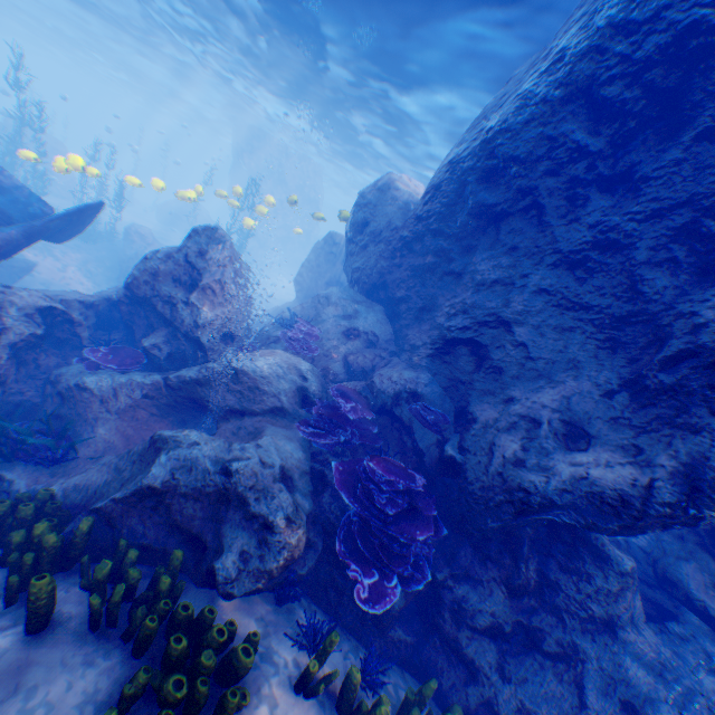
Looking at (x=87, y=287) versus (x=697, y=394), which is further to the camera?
(x=87, y=287)

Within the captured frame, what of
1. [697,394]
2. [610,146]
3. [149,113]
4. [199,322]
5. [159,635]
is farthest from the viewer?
[149,113]

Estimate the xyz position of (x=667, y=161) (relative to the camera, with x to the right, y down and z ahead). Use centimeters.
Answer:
(452, -286, 521)

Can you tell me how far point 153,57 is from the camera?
27141 mm

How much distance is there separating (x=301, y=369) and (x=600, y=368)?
546 cm

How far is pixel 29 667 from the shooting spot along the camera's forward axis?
10.4 ft

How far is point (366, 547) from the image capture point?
5.22 metres

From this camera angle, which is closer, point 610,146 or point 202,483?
point 202,483

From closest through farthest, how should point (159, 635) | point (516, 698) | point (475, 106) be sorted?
point (159, 635), point (516, 698), point (475, 106)

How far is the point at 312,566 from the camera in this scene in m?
5.42

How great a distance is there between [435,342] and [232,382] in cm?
428

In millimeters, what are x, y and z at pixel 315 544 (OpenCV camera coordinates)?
(-642, 2869, 5480)

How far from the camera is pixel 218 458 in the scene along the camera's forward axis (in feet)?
16.3

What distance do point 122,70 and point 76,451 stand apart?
48480mm

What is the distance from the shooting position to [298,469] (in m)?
5.96

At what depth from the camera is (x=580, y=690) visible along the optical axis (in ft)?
15.3

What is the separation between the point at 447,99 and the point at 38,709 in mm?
18545

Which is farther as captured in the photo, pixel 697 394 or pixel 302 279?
pixel 302 279

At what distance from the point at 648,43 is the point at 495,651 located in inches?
351

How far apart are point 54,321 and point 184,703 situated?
7.82 meters

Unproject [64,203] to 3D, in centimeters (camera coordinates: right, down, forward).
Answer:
(-2329, -1220, 2839)

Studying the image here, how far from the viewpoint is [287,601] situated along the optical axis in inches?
207

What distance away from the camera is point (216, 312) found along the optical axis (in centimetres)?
812
